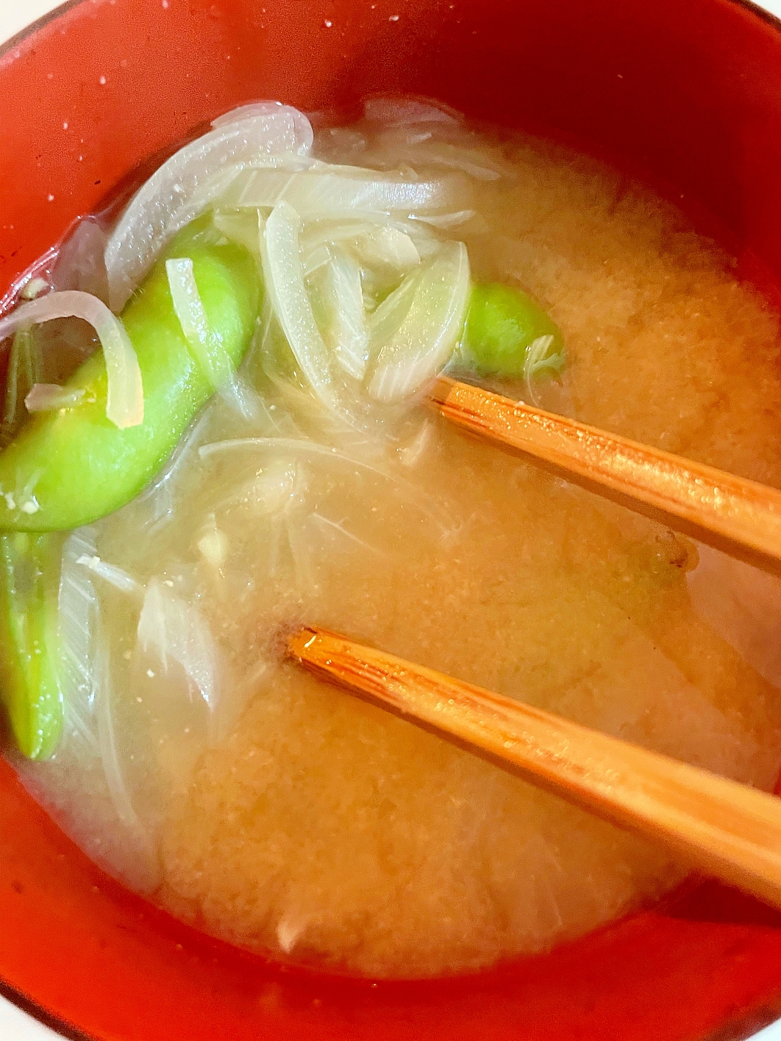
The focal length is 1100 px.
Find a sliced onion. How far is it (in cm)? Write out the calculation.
Position in the image: (338, 191)
Edge pixels: (226, 189), (461, 193)
Apparent size = √((461 − 226)² + (193 − 189)²) = 235 px
True size ≈ 3.0 cm
Distance from the camera = focal length × true size ÷ apparent size = 1100 × 3.0 ÷ 235 = 14.0 cm
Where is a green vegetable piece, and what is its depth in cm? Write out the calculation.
Position in the image: (509, 334)
Edge pixels: (468, 304), (560, 369)
Apparent size = √((560 − 468)² + (369 − 304)²) = 113 px
True size ≈ 1.4 cm
Distance from the camera = focal length × true size ÷ apparent size = 1100 × 1.4 ÷ 113 = 13.6 cm
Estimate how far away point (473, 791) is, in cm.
12.6
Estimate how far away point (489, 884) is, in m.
0.124
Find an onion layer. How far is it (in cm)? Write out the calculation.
Position in the image: (194, 188)
Edge pixels: (107, 265), (288, 107)
Apparent size = √((288 − 107)² + (265 − 107)²) = 240 px
True size ≈ 3.1 cm
Distance from the camera = focal length × true size ÷ apparent size = 1100 × 3.1 ÷ 240 = 14.2 cm
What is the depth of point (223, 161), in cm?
14.1
